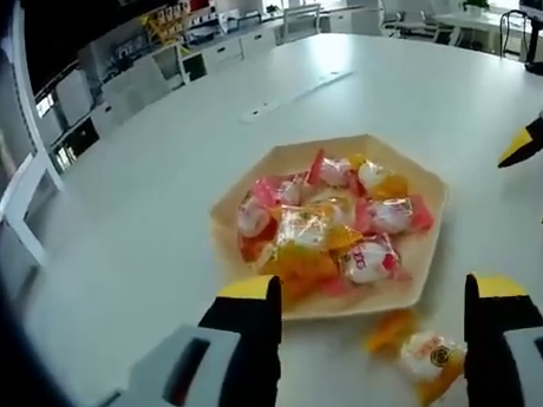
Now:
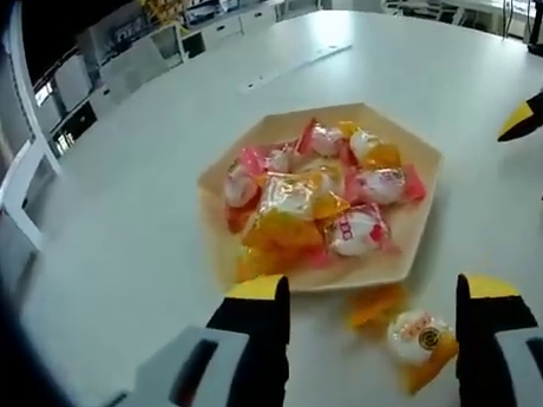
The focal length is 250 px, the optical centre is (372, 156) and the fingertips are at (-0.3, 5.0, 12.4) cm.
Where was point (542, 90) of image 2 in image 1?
[540, 115]
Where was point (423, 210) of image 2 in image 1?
[431, 238]
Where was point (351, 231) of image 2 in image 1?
[364, 261]
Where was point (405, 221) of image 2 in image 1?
[414, 248]
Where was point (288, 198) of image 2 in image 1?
[305, 232]
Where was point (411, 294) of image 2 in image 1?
[422, 317]
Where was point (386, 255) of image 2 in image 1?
[398, 282]
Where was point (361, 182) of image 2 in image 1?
[372, 213]
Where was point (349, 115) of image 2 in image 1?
[356, 145]
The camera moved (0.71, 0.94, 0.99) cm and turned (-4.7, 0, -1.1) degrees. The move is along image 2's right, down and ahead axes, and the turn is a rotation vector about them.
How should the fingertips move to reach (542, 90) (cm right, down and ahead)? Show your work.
Match in image 1: (540, 115)
Lens distortion: too large to triangulate
Depth ≈ 20.8 cm
Right of the camera ≈ 17.7 cm
Down from the camera ≈ -6.9 cm
Offset = (right, down, depth) - fingertips = (17.7, -6.9, 20.8) - (-0.3, 5.0, 12.4) = (18.0, -11.9, 8.4) cm
Between the fingers? no
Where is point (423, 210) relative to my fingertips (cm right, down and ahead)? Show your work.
Match in image 1: (431, 238)
Lens distortion: small
Without the rotation = (431, 238) rotated by (4.7, 0, 1.1) degrees = (428, 217)
Disparity in y = 217 - 210 = 7 px, too small to triangulate
Depth ≈ 16.6 cm
Right of the camera ≈ 3.5 cm
Down from the camera ≈ 3.7 cm
Offset = (right, down, depth) - fingertips = (3.5, 3.7, 16.6) - (-0.3, 5.0, 12.4) = (3.8, -1.3, 4.2) cm
Between the fingers? no
